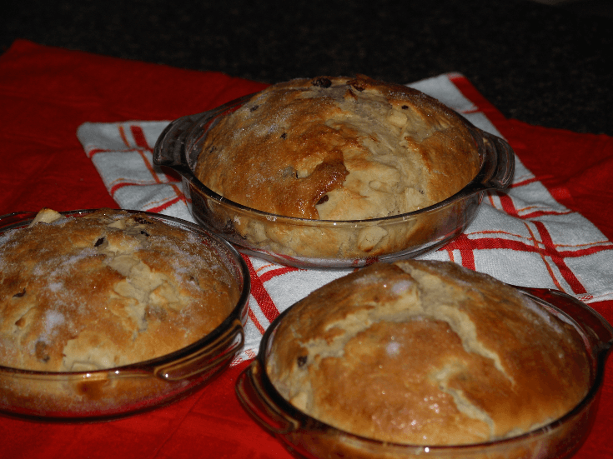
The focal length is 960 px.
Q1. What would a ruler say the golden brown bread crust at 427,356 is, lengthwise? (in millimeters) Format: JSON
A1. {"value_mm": 193}

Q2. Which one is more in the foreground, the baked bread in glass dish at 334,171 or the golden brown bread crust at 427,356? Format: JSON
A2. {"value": "golden brown bread crust"}

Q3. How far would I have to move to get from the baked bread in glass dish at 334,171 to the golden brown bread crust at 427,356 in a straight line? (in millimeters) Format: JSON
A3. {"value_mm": 192}

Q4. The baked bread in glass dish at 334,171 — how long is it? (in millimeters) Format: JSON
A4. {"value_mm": 277}

